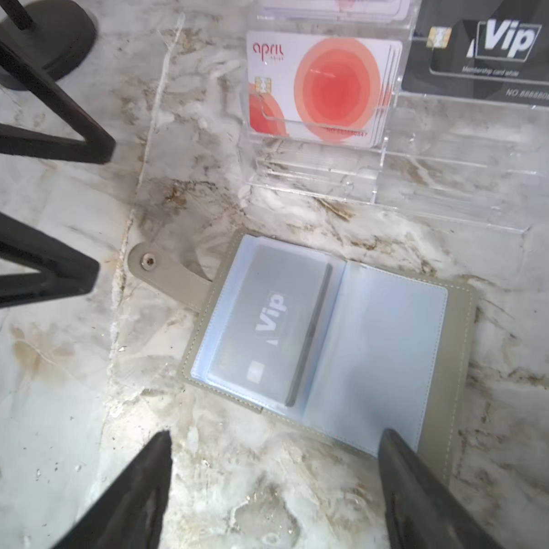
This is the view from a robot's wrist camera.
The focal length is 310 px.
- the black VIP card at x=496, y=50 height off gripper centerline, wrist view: up: 113 mm
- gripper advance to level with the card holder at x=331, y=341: 85 mm
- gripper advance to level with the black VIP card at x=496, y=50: 133 mm
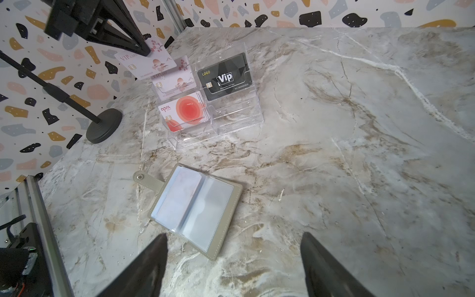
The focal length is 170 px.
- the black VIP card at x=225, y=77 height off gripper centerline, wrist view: up: 58 mm
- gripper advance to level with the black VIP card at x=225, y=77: 268 mm
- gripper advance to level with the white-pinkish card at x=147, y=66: 256 mm
